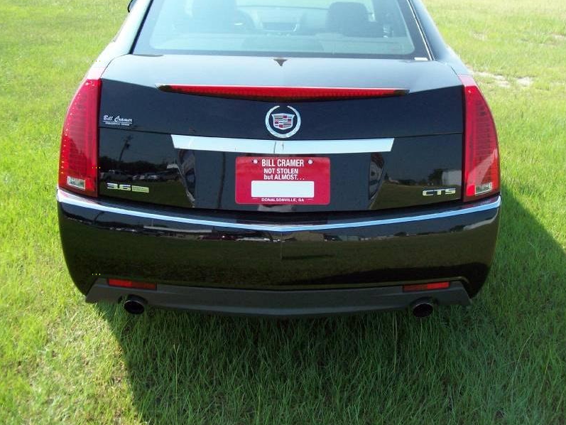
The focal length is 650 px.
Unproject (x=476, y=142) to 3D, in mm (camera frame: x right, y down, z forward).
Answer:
(739, -267, 2456)

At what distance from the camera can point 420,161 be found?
2.40 m

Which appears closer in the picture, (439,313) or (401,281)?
(401,281)

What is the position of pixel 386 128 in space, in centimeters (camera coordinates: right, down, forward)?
(38, -30, 235)

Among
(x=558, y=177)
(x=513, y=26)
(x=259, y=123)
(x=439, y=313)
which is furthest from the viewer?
(x=513, y=26)

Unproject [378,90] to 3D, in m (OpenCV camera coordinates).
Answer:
(0.35, -0.45, 2.36)

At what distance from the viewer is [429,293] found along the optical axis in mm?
2552

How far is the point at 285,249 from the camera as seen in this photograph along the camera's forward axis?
7.77 ft

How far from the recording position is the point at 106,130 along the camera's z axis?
2425mm

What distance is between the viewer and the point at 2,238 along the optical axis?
398 cm

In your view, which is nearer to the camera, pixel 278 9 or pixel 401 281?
pixel 401 281

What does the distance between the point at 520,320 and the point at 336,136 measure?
1.55 m

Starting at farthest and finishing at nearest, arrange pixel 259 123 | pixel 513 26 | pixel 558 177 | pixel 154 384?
pixel 513 26 > pixel 558 177 > pixel 154 384 > pixel 259 123

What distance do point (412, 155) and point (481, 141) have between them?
30 cm

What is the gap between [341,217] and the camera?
2401 mm

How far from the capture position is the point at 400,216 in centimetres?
241

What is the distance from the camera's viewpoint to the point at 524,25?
14856 mm

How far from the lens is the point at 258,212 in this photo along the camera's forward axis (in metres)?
2.40

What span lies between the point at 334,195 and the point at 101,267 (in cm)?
92

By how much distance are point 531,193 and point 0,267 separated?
3608mm

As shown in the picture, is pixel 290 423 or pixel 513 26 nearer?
pixel 290 423

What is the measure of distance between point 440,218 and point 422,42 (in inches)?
37.5

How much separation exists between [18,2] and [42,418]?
17407 millimetres
